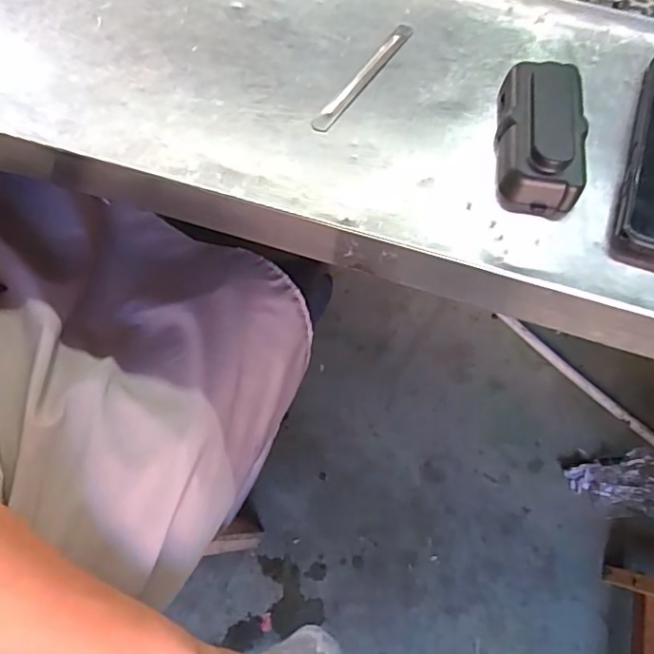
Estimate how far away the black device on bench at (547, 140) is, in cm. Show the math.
Opposite edges: (548, 61), (542, 217)
Real size across the line of sight ≈ 9.9 cm
Apparent size = sqrt((548 - 542)^2 + (217 - 61)^2) = 156 px
Focal length ≈ 560 px
Depth = focal length * real size / apparent size = 560 * 9.9 / 156 = 35.5 cm
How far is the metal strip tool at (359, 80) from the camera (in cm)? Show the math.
Opposite edges: (408, 25), (315, 131)
Real size across the line of sight ≈ 9.9 cm
Apparent size = sqrt((408 - 315)^2 + (131 - 25)^2) = 141 px
Depth = focal length * real size / apparent size = 560 * 9.9 / 141 = 39.3 cm
